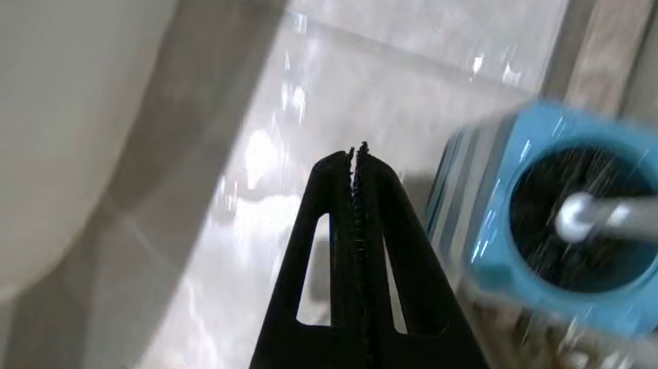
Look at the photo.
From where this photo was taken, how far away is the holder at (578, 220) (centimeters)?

26.3

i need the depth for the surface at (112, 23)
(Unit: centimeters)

33.1

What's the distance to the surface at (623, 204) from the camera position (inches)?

9.2

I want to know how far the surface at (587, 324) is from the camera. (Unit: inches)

10.7

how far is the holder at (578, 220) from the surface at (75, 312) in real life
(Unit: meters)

0.385

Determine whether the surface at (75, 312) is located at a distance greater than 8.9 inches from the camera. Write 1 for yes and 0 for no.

1

